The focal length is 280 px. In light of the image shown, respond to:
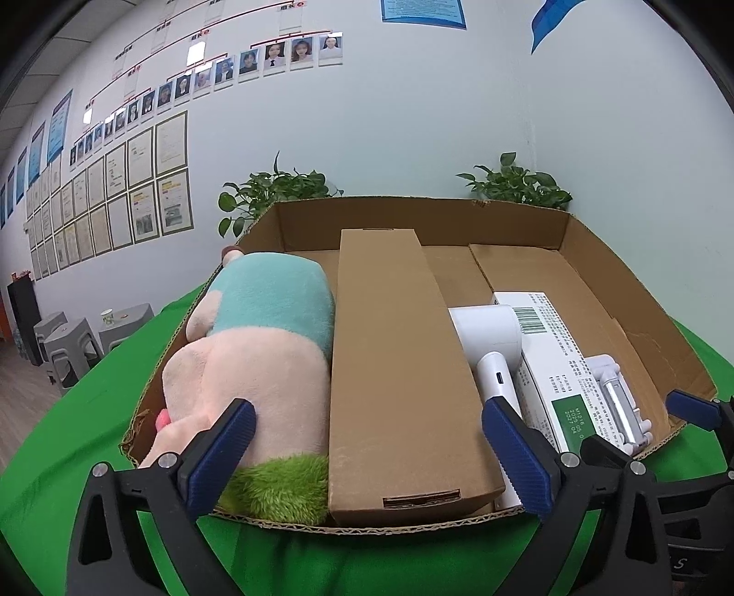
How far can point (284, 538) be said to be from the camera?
0.128m

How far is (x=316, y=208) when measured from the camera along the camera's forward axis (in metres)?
0.356

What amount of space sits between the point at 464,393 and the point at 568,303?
0.256 m

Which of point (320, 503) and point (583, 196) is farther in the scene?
point (583, 196)

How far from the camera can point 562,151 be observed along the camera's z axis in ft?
2.493

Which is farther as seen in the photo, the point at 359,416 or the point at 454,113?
the point at 454,113

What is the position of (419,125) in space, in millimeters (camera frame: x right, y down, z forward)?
(226, -820, 984)

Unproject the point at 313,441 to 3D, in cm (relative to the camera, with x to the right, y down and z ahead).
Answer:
(-2.5, 5.8, 12.1)

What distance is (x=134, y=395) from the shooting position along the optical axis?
0.244 m

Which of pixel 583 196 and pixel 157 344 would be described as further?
pixel 583 196

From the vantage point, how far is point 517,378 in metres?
0.192

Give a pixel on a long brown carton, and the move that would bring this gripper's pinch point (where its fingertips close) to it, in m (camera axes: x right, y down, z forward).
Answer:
(395, 367), offset (0.016, -0.007, 0.024)

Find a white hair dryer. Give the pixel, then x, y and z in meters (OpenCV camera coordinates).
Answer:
(491, 349), at (0.090, 0.023, 0.188)

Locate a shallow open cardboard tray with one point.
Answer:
(427, 216)

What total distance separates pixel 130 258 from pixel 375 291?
5.974 feet

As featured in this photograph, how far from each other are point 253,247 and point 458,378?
248 mm

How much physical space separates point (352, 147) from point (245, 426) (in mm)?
1212

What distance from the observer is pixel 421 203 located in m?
0.353

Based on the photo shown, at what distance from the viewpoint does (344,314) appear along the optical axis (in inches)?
7.37

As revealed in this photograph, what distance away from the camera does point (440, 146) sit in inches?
40.21

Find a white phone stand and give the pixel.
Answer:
(620, 404)
